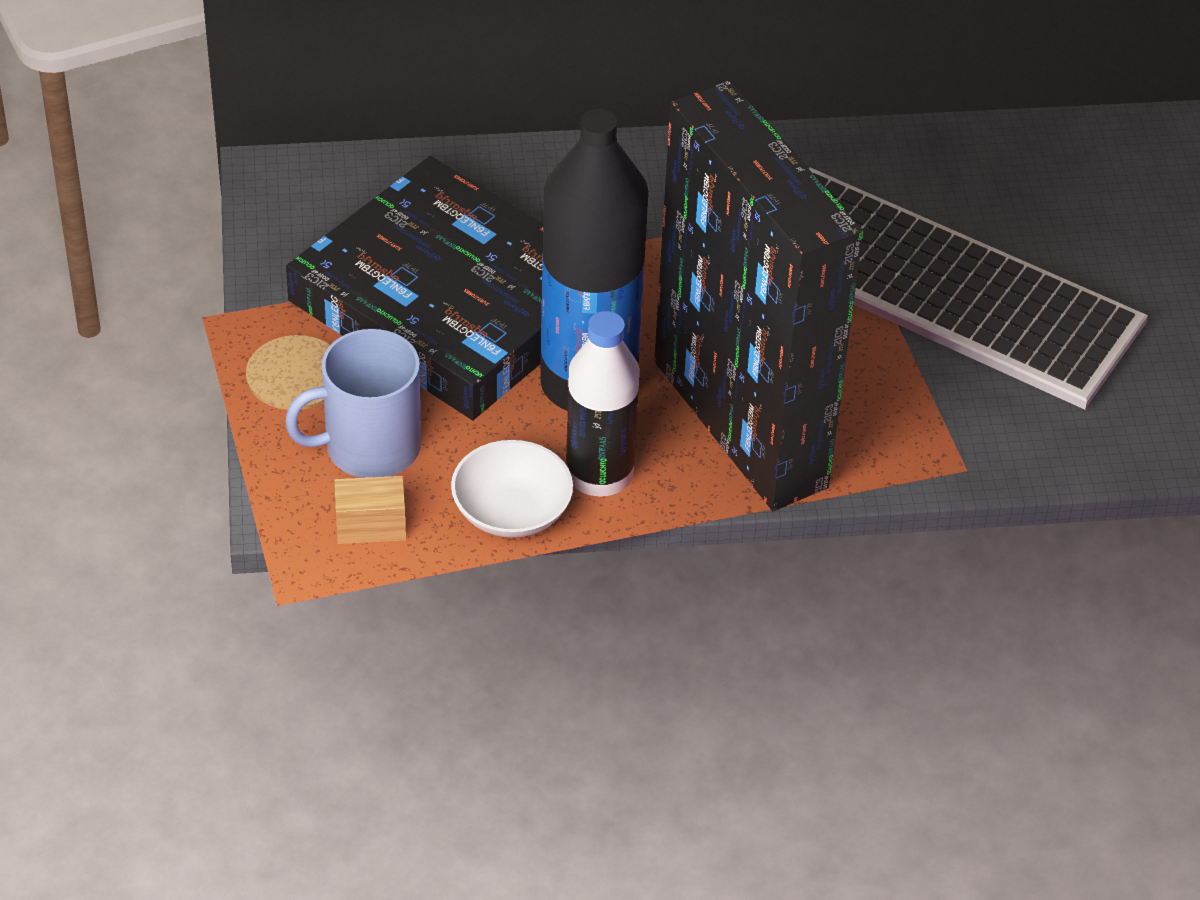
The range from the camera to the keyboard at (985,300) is 268 centimeters.
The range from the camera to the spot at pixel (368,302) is 262 centimeters.
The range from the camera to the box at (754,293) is 240 centimeters.
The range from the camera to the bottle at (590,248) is 244 centimeters.
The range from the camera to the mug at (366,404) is 247 centimeters.
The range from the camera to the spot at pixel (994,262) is 272 centimeters.
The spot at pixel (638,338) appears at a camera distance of 257 centimeters.
